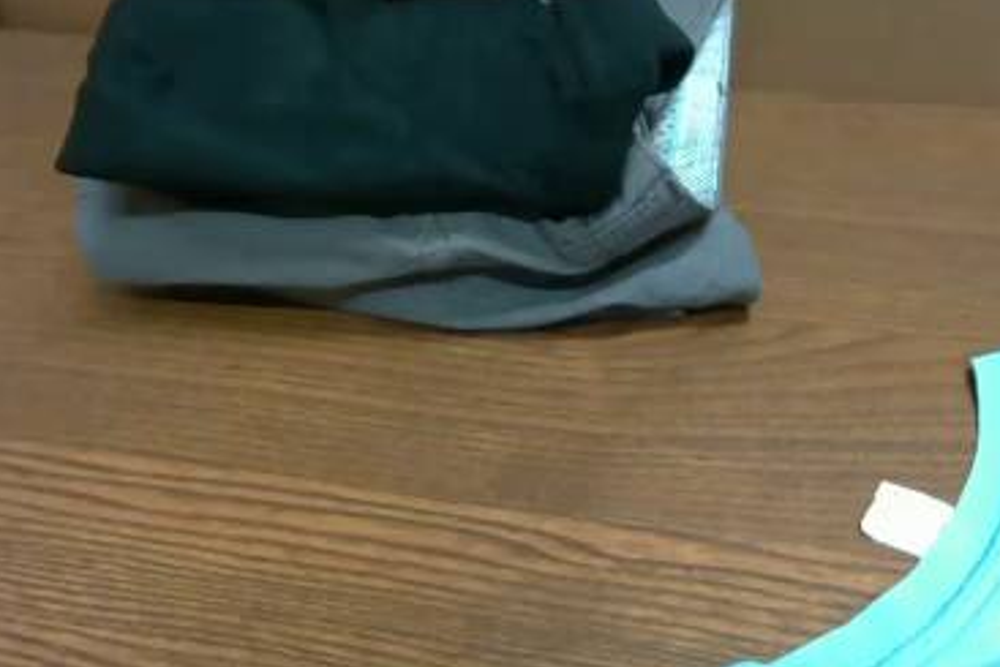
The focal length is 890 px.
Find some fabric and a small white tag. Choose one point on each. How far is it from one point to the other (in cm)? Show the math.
Fabric: pixel (336, 69), depth: about 32.4 cm
Small white tag: pixel (905, 518), depth: about 28.2 cm
Difference in the image plane: about 25.2 cm
Depth difference = 32.4 - 28.2 = 4.2 cm
Straight-line distance = sqrt(difference in the image plane^2 + depth difference^2) = sqrt(25.2^2 + 4.2^2) = 25.5 cm
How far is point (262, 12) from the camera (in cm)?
34.5
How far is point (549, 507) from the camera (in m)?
0.283
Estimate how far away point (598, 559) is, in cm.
26.8
